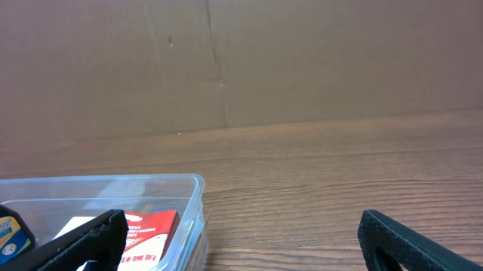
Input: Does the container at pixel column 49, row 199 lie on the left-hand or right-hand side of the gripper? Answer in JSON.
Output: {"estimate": "left"}
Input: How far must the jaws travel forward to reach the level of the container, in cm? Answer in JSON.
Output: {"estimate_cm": 19.8}
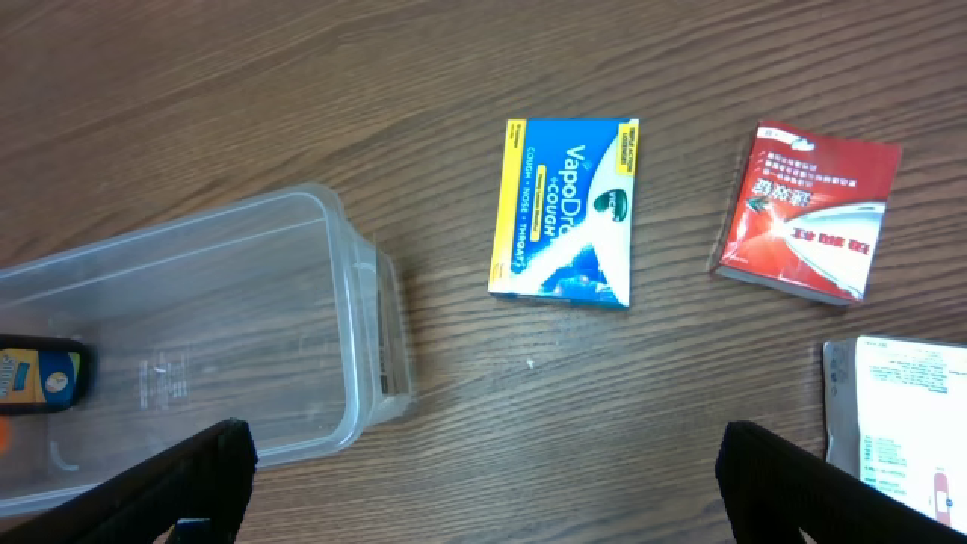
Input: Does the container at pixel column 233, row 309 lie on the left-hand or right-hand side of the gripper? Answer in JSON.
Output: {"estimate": "left"}
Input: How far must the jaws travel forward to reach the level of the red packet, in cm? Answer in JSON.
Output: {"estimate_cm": 17.8}
